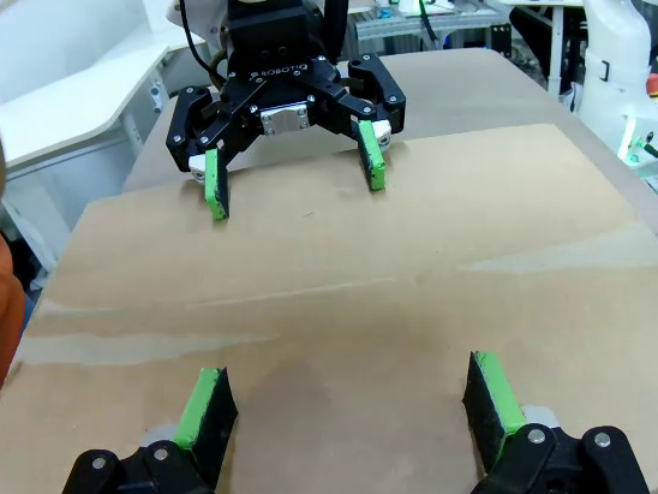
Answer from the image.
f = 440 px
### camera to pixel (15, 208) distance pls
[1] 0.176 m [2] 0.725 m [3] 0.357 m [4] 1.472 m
4

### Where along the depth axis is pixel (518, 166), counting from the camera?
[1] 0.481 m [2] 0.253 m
2

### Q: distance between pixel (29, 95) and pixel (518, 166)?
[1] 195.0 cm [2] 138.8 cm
2

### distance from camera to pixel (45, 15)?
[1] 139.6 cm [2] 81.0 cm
1

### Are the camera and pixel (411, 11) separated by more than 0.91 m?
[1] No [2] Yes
2

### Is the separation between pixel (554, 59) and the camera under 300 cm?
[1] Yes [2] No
1

